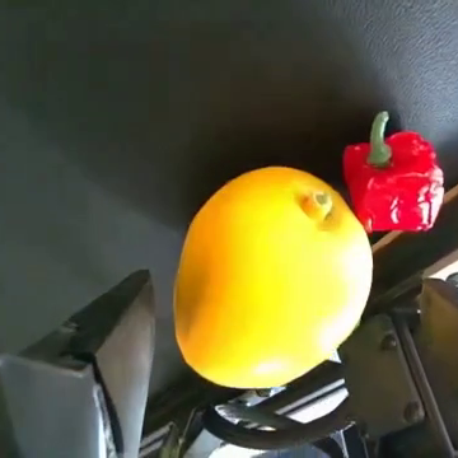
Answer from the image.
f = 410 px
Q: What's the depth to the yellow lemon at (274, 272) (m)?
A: That's 0.100 m.
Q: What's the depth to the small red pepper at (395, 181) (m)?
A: That's 0.108 m.
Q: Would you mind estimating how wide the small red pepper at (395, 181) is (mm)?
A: Around 24 mm across.
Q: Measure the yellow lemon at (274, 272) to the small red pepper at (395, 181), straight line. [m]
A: Around 0.040 m.
